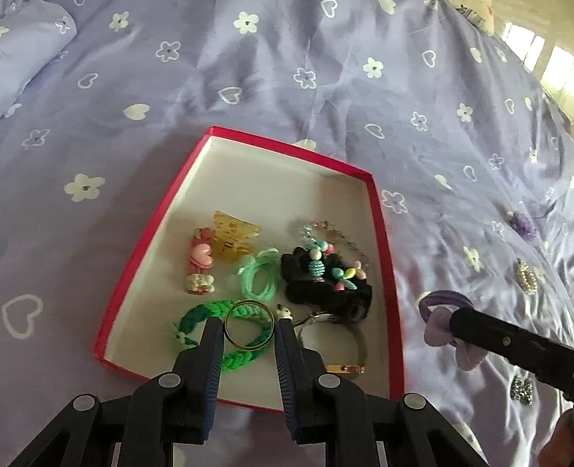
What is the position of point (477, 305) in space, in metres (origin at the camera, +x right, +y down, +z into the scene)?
(0.239, 0.082, 0.289)

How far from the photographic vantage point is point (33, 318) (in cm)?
13.9

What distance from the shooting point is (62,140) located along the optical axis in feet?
0.864

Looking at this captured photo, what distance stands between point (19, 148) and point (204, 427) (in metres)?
0.394

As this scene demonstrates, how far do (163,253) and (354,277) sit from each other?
0.164 metres

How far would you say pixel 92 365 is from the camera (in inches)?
5.48

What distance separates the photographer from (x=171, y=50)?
1.248ft

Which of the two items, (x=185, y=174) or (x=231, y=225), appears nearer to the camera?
(x=231, y=225)

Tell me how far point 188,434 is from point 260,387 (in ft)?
0.406

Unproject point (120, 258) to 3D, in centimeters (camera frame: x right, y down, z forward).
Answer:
(-13.3, 1.8, 20.3)

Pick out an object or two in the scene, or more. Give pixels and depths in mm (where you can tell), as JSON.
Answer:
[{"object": "mint hair tie", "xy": [257, 274]}, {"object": "pearl ring", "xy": [526, 276]}, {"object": "silver chain", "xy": [522, 390]}, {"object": "bow", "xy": [441, 325], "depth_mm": 149}, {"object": "green braided band", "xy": [223, 307]}, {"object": "thin gold ring", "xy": [249, 328]}]

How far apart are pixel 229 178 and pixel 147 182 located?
0.089 meters

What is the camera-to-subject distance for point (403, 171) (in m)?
0.415

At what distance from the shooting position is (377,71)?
0.461m

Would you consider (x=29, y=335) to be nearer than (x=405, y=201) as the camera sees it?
Yes

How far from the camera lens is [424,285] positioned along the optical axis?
28.5 cm

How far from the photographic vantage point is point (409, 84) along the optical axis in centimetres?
48.6
